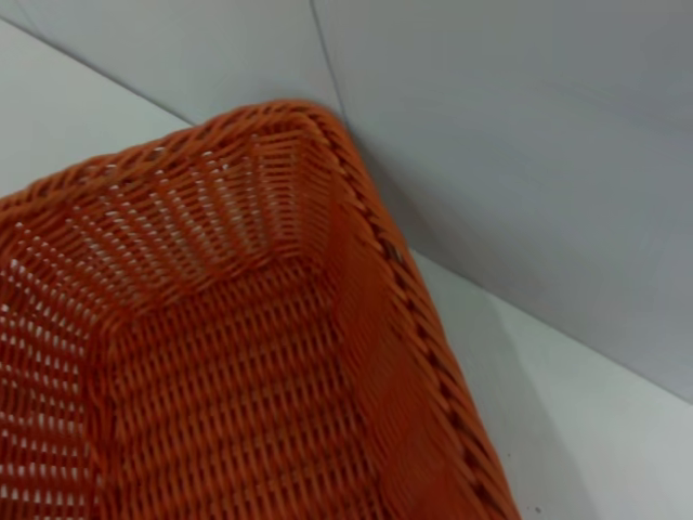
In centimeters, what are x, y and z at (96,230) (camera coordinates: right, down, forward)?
(-13.5, -1.7, 34.8)

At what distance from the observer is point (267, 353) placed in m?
0.37

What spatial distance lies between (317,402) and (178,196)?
0.435 ft

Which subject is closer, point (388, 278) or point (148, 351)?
point (388, 278)

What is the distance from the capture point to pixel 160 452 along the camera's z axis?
352mm

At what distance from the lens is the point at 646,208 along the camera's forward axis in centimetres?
23.1

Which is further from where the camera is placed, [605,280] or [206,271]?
[206,271]

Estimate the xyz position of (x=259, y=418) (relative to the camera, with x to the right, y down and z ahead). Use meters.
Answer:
(-0.050, 0.084, 0.351)

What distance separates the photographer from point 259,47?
0.34 metres

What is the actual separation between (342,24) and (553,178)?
10.7cm

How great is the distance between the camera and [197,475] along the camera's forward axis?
1.113ft

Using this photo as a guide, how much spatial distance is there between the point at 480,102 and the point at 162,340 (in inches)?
9.44

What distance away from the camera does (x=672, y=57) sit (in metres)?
0.18

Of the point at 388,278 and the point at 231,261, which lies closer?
the point at 388,278

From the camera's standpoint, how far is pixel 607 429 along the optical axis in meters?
0.32

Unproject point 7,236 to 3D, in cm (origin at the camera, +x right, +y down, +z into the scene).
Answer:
(-17.3, -1.2, 33.1)

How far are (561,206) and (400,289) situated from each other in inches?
2.87

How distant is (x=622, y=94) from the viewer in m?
0.20

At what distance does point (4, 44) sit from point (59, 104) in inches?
5.72

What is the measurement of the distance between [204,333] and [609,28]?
0.28 m

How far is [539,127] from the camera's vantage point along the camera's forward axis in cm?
23.8
